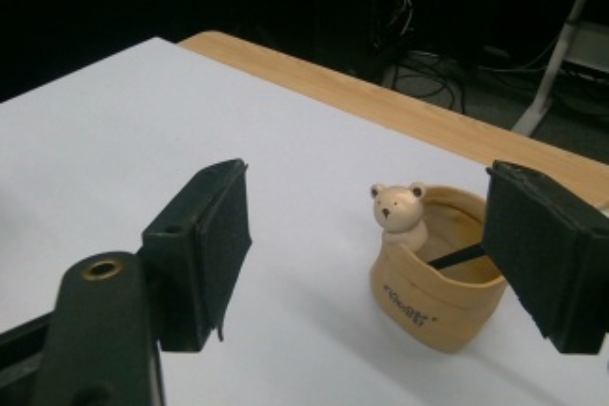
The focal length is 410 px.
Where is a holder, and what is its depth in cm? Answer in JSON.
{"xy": [440, 281], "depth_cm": 21.2}
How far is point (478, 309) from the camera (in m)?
0.221
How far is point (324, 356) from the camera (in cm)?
25.9
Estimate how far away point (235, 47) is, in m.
0.624
